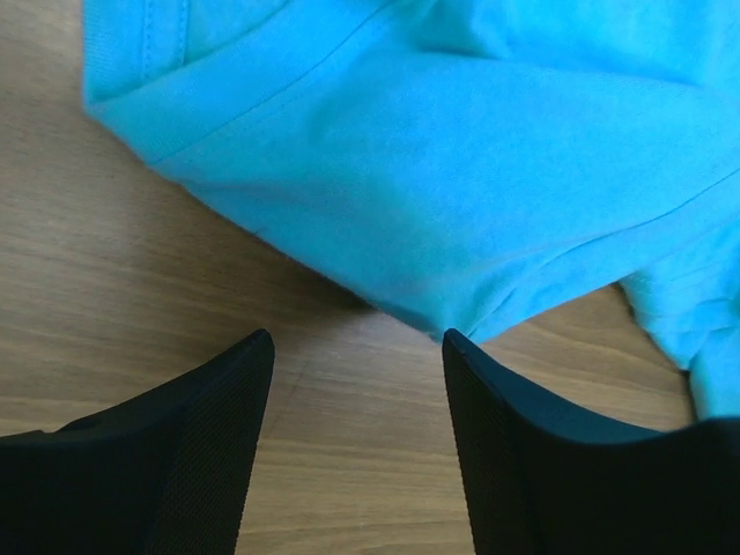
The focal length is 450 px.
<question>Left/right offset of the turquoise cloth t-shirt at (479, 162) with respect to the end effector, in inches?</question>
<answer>1.4 inches to the right</answer>
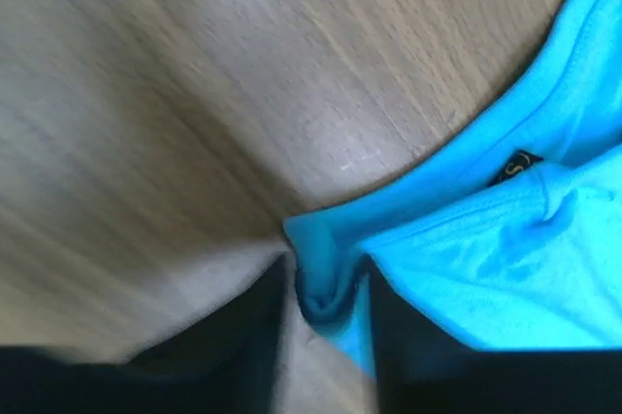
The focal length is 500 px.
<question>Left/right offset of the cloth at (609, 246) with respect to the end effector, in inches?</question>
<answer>4.6 inches to the right</answer>
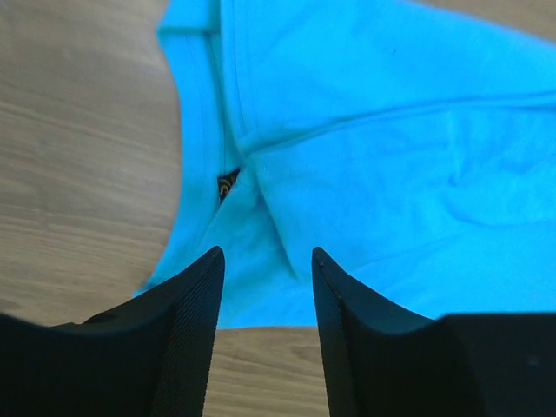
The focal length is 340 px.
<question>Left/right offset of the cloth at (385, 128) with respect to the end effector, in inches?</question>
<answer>2.4 inches to the right</answer>
